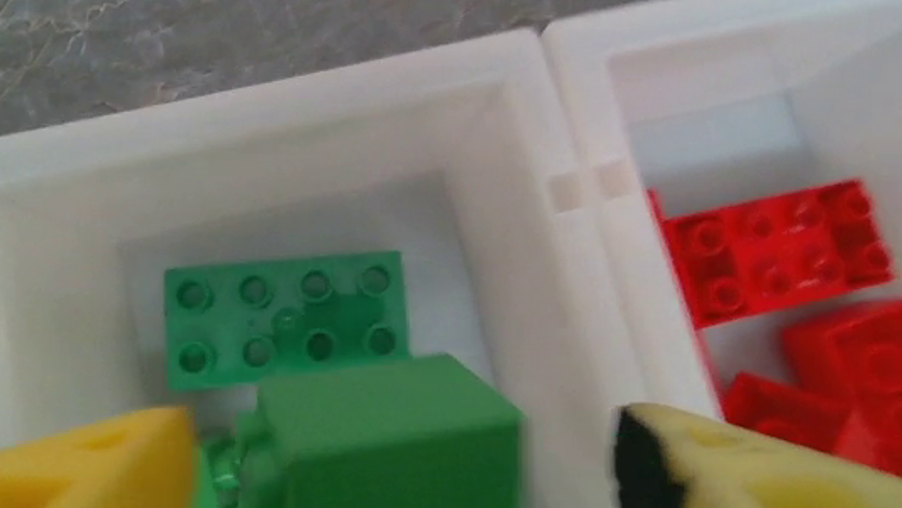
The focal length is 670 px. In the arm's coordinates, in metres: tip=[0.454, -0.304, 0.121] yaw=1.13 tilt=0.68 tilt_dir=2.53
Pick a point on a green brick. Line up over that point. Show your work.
Green brick: pixel (386, 456)
Spot straight below the gripper: (394, 441)
Error right in the image ≈ -0.001 m
Error up in the image ≈ -0.002 m
Image right, in the arm's axes = (cos(yaw), sin(yaw)) = (cos(1.13), sin(1.13)) = (0.427, 0.904)
Image up, in the arm's axes = (-sin(yaw), cos(yaw)) = (-0.904, 0.427)
Move = error right · image right + error up · image up = -0.001 · (0.427, 0.904) + (-0.002) · (-0.904, 0.427) = (0.001, -0.002) m
Goal = tip + move = (0.454, -0.304) + (0.001, -0.002) = (0.455, -0.306) m
Length of the move = √(0.001² + (-0.002)²) = 0.002 m
Already lined up (within 0.02 m)? 0.002 < 0.02, so yes
